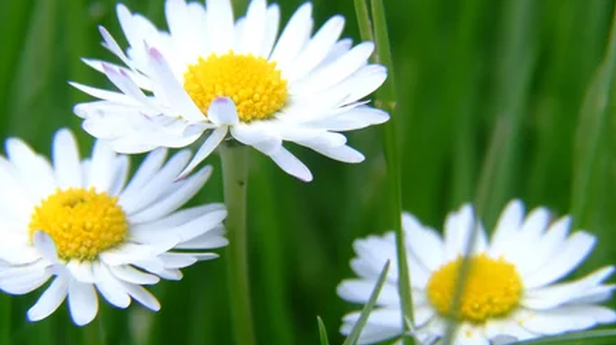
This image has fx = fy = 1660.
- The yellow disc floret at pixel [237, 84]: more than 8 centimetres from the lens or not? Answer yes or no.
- yes
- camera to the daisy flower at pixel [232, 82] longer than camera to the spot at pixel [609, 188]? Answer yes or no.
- no
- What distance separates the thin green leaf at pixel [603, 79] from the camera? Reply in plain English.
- The thin green leaf at pixel [603, 79] sits about 13.8 centimetres away.
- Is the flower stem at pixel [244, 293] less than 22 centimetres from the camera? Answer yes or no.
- yes
